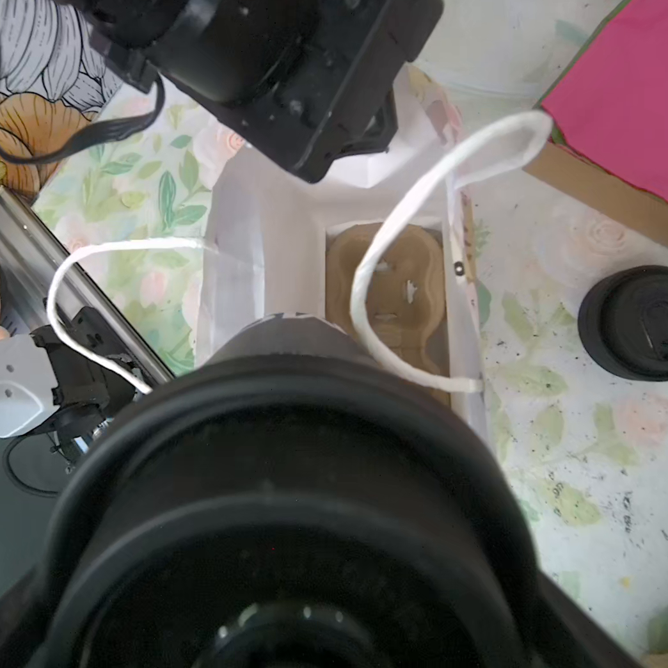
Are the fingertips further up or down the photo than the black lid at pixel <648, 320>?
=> down
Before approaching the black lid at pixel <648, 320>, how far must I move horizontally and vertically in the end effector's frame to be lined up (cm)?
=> right: 28.6 centimeters; down: 7.5 centimeters
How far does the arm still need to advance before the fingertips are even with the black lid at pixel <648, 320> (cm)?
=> 24.0 centimeters
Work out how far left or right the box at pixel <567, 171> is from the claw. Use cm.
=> right: 24.5 centimeters
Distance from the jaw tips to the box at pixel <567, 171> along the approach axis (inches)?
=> 12.8 inches
